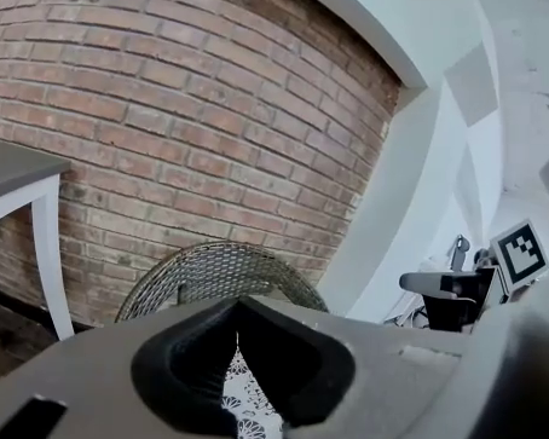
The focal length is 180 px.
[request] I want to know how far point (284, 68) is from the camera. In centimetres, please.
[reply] About 42 centimetres.
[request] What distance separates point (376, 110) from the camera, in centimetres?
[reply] That's 61 centimetres.
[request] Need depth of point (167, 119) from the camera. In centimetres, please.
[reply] 36 centimetres or so.
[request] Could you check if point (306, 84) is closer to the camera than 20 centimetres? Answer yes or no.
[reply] no
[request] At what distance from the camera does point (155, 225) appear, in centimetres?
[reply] Around 45 centimetres.
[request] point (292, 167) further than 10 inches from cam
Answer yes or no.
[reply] yes
